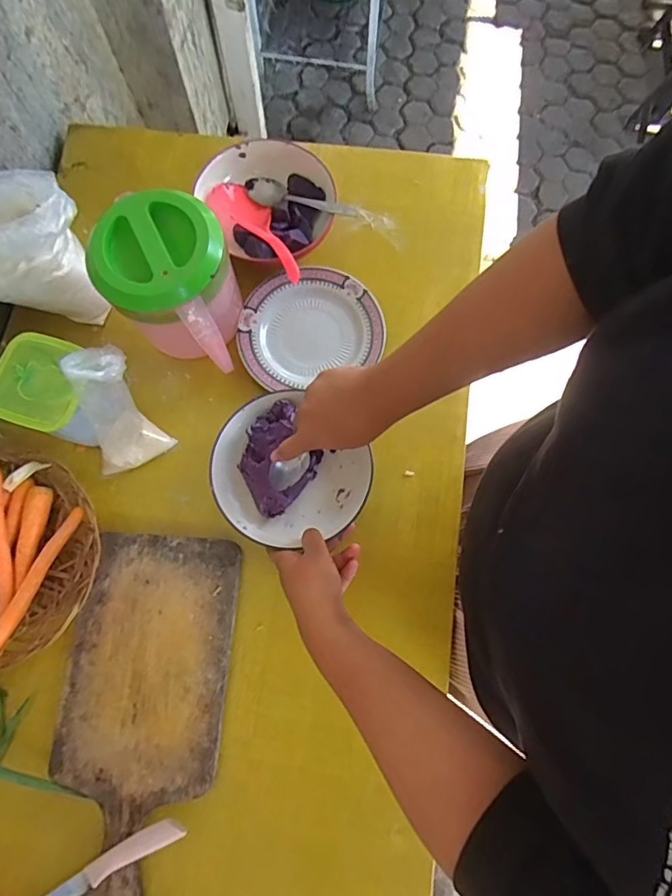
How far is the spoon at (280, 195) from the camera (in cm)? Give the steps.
Edge pixels: (245, 182), (363, 216)
Real size across the view ~ 15.8 cm
Size in the image = sqrt((363 - 245)**2 + (216 - 182)**2) = 123 px
Focal length ~ 510 px
Depth = focal length * real size / size in the image = 510 * 15.8 / 123 = 65.5 cm
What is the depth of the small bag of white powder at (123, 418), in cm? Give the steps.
Edge pixels: (92, 347), (140, 466)
Real size across the view ~ 14.0 cm
Size in the image = sqrt((140 - 92)**2 + (466 - 347)**2) = 128 px
Depth = focal length * real size / size in the image = 510 * 14.0 / 128 = 55.8 cm
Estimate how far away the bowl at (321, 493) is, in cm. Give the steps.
Edge pixels: (210, 470), (373, 470)
Real size across the view ~ 18.4 cm
Size in the image = 373 - 210 = 163 px
Depth = focal length * real size / size in the image = 510 * 18.4 / 163 = 57.6 cm
